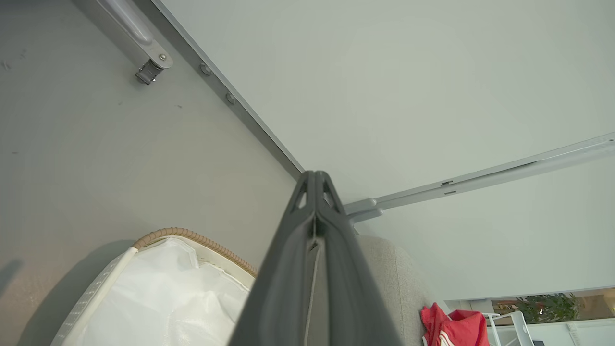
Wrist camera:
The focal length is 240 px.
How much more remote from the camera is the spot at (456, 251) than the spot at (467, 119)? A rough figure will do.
About 41 cm.
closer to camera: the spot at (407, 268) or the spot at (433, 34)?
That would be the spot at (433, 34).
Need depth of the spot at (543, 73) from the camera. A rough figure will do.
Close to 49 cm.
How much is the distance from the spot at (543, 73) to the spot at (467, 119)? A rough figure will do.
My estimate is 17 cm.
